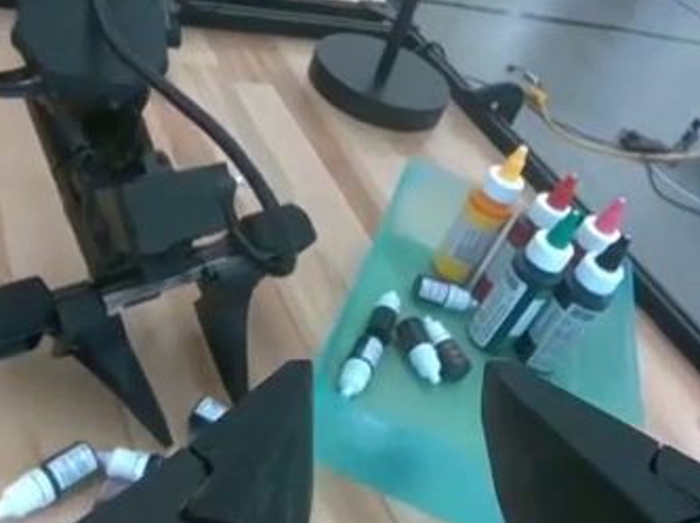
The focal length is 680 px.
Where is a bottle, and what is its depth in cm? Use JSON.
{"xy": [516, 297], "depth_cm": 45.4}
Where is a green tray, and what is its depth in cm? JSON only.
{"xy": [400, 440], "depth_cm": 34.1}
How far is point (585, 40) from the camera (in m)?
3.956
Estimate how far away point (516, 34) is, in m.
3.652
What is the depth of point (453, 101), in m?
0.782
